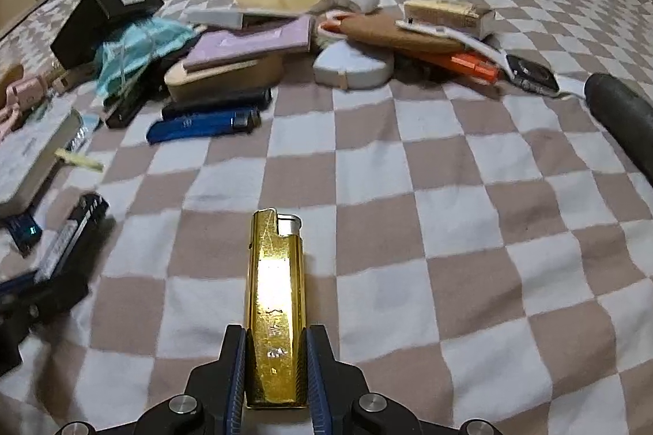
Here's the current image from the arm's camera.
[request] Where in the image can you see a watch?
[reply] (529,72)
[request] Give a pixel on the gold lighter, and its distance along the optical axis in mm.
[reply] (276,299), 120 mm
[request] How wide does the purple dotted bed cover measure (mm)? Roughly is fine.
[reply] Not found.
